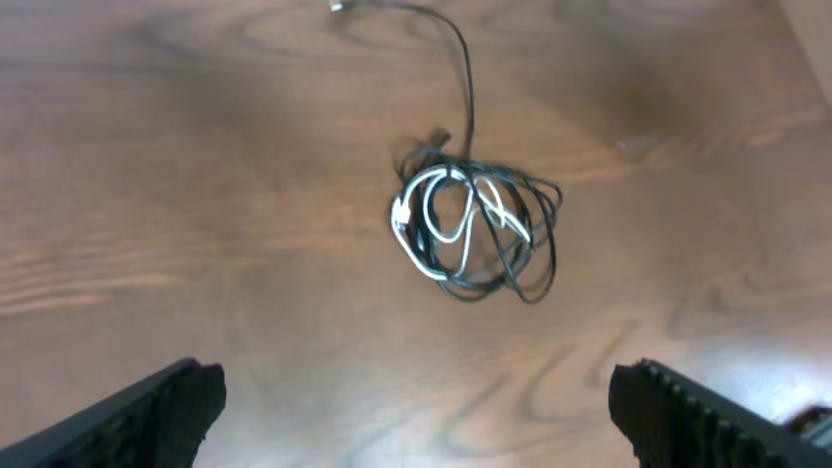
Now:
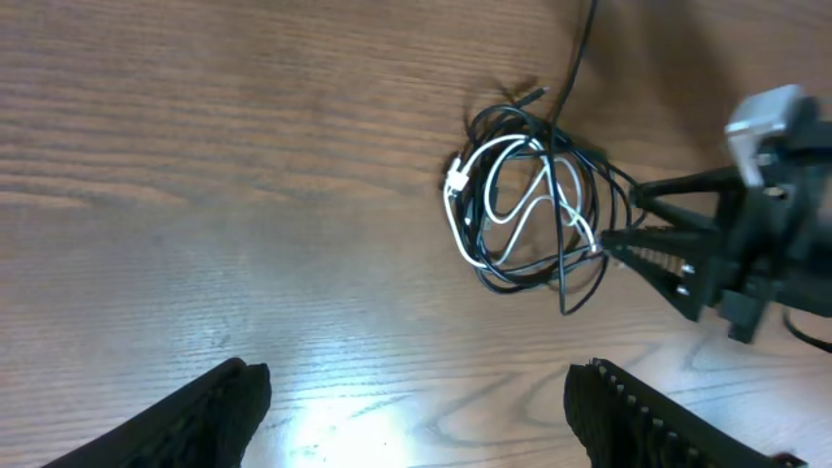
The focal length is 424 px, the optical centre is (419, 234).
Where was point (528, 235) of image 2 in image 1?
[477, 249]
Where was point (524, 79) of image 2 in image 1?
[434, 131]
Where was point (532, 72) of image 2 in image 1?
[438, 125]
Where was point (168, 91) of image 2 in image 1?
[162, 200]
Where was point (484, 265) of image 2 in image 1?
[445, 278]
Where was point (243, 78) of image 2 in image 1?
[217, 179]
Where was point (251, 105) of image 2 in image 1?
[226, 197]
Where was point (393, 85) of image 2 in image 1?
[333, 158]
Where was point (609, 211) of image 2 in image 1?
[540, 214]
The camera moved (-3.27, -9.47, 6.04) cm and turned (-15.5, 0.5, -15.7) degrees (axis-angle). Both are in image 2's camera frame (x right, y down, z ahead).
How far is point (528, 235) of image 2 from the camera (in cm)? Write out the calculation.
Match in image 1: (477, 249)
Lens distortion: small
Without the rotation = (477, 249) rotated by (15.5, -0.5, 15.7) degrees = (484, 149)
Parallax in y = 149 - 235 = -86 px
Pixels from centre = 149 - 234 = -85 px
Depth = (focal length * move down - pixels from centre * move ahead) / parallax = (424 * (-9.47) - (-85) * 6.04) / (-86) = (-4015.28 - (-513.4)) / (-86) = -3501.88 / (-86) = 40.7 cm
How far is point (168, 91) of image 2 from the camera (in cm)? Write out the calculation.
Match in image 1: (162, 200)
Lens distortion: small
Without the rotation = (162, 200) rotated by (15.5, -0.5, 15.7) degrees = (172, 2)
Parallax in y = 2 - 91 = -89 px
Pixels from centre = 2 - 234 = -232 px
Depth = (focal length * move down - pixels from centre * move ahead) / parallax = (424 * (-9.47) - (-232) * 6.04) / (-89) = (-4015.28 - (-1401.28)) / (-89) = -2614 / (-89) = 29.4 cm
